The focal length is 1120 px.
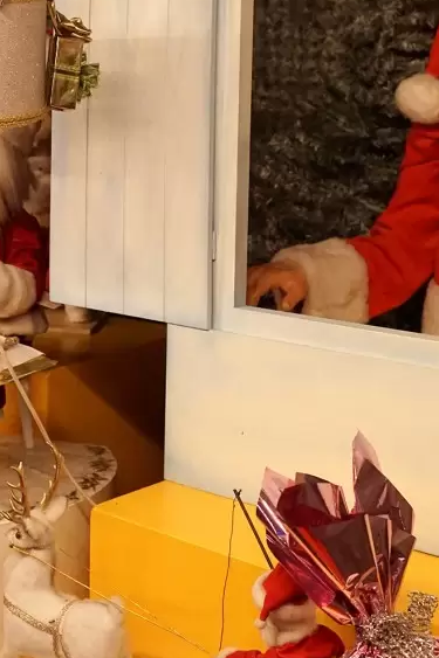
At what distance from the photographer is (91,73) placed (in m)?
1.38

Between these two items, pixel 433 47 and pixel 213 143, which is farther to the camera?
pixel 433 47

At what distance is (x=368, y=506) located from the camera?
1102mm

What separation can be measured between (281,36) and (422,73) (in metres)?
0.27

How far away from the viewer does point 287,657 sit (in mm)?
1103

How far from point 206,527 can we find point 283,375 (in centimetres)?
21

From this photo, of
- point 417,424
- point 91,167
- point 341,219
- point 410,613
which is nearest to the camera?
point 410,613

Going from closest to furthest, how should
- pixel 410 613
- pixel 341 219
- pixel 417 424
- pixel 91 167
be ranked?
pixel 410 613 < pixel 417 424 < pixel 91 167 < pixel 341 219

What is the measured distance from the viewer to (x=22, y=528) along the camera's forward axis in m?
1.30

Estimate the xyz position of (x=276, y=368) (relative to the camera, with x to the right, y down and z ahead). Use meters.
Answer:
(0.07, 0.05, 1.41)

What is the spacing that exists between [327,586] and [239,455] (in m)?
0.41

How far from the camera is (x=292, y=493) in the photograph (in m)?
1.07

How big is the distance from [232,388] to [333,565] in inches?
17.1

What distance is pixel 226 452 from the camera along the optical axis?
1.47 metres

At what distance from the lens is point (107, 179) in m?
1.51

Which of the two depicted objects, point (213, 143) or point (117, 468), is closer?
point (213, 143)

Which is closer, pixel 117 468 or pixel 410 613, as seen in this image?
pixel 410 613

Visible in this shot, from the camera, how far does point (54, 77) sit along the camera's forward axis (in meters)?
1.35

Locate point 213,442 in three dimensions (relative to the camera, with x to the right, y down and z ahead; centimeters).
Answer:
(-1, 15, 149)

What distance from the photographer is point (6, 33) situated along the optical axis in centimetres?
126

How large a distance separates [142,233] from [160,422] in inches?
27.0

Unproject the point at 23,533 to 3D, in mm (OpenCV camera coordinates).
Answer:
(-222, 232, 1303)

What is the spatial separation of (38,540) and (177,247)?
41 cm
